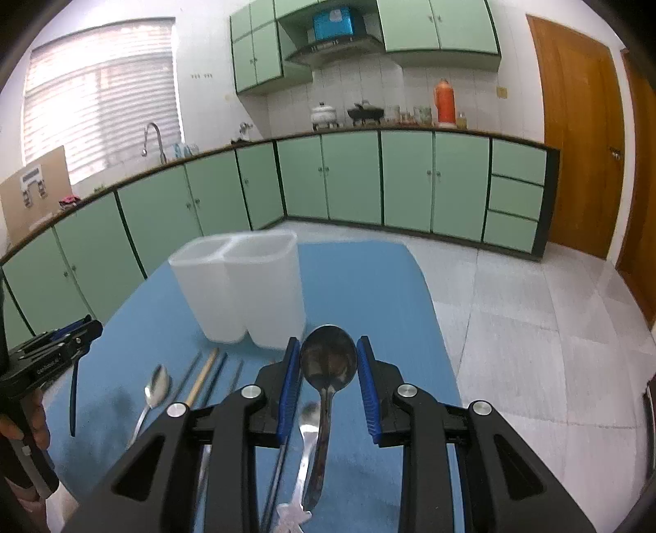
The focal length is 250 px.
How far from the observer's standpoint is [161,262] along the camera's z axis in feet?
4.425

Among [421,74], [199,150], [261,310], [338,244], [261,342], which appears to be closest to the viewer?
[261,310]

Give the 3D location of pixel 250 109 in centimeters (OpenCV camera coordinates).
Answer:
(-81.6, -180.9, 212.5)

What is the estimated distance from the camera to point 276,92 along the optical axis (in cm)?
216.1

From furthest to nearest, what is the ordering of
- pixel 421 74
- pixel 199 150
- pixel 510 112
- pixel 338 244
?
1. pixel 199 150
2. pixel 421 74
3. pixel 510 112
4. pixel 338 244

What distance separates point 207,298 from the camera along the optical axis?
263mm

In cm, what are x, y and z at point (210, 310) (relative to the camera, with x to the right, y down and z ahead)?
(-13.9, 3.5, 27.4)

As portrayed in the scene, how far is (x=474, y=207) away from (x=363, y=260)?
4.340ft

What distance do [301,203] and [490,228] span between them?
1.527 meters

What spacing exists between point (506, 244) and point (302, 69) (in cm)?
227.1

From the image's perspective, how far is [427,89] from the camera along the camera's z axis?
1.489 metres

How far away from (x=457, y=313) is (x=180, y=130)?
2408mm

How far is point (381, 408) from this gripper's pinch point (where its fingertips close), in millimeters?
62

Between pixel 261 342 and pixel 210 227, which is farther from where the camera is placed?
pixel 210 227

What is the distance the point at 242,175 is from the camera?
1737 millimetres

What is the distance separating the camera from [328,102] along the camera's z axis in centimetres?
197.8

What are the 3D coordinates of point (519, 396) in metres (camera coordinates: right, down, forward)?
(0.676, 0.410, 0.628)

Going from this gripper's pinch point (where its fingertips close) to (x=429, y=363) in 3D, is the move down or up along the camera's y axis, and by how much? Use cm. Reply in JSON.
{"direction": "down", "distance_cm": 5.5}

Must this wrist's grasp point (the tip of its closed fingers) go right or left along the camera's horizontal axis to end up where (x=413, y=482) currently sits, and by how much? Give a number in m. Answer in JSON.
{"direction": "right", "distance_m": 0.018}

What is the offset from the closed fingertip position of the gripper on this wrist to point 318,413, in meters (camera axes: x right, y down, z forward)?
(-0.010, 0.089, 0.086)

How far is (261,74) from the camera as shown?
5.464 ft

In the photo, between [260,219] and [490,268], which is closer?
[490,268]

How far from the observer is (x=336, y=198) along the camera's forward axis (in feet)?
6.266

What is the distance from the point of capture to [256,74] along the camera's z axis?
66.54 inches

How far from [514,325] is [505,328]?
0.062 metres

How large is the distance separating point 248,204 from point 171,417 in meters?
1.998

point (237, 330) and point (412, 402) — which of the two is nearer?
point (412, 402)
